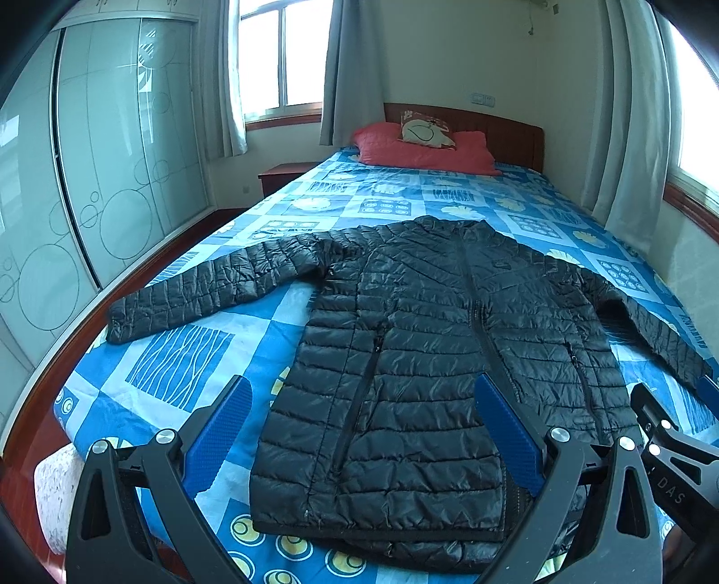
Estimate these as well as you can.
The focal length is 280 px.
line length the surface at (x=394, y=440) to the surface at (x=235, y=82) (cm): 241.0
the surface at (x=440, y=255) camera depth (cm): 54.2
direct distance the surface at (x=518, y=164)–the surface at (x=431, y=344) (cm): 182.0
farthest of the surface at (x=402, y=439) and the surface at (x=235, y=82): surface at (x=235, y=82)
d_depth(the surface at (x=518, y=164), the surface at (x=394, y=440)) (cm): 126.6
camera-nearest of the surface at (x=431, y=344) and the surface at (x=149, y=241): surface at (x=431, y=344)
